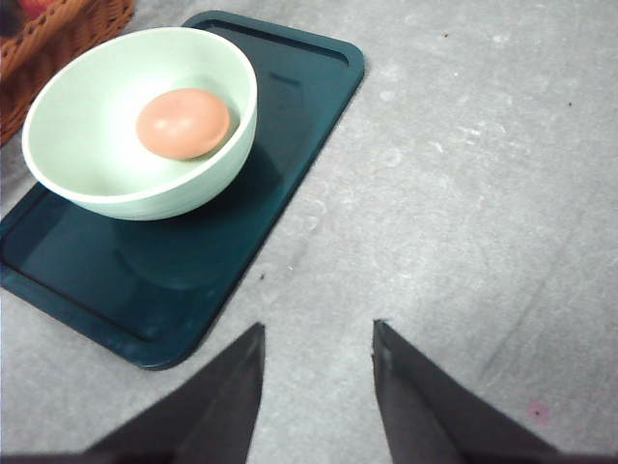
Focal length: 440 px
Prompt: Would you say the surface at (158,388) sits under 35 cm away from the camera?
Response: Yes

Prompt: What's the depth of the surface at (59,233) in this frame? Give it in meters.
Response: Estimated at 0.279 m.

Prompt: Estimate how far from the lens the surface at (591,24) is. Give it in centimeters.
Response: Around 33.4 cm.

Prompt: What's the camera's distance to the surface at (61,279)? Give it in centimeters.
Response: The surface at (61,279) sits about 26.2 cm away.

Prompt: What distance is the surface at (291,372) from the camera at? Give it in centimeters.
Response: The camera is 22.9 cm from the surface at (291,372).

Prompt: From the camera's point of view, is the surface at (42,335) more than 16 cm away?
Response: Yes

